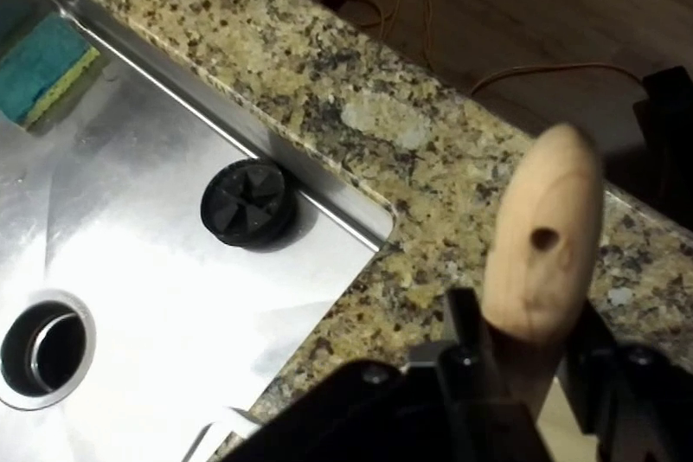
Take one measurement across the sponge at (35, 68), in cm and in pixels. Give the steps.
Real size: about 7.8 cm
Endpoints: (12, 45), (64, 97)
Size in pixels = sqrt((64 - 12)^2 + (97 - 45)^2) = 74 px
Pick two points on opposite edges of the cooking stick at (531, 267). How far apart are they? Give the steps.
Real size: about 2.5 cm
Endpoints: (487, 257), (590, 281)
Size in pixels = sqrt((590 - 487)^2 + (281 - 257)^2) = 106 px
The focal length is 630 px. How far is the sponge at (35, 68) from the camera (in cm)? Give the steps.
Depth = focal length * real size / size in pixels = 630 * 7.8 / 74 = 66.4 cm
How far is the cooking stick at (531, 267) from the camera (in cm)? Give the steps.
Depth = focal length * real size / size in pixels = 630 * 2.5 / 106 = 14.9 cm
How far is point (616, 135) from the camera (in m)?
1.26
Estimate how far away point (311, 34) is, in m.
0.44
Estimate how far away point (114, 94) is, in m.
0.65
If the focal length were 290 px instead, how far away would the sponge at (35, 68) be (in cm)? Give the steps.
Depth = focal length * real size / size in pixels = 290 * 7.8 / 74 = 30.6 cm
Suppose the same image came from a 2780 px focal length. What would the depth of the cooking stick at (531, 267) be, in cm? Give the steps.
Depth = focal length * real size / size in pixels = 2780 * 2.5 / 106 = 65.6 cm
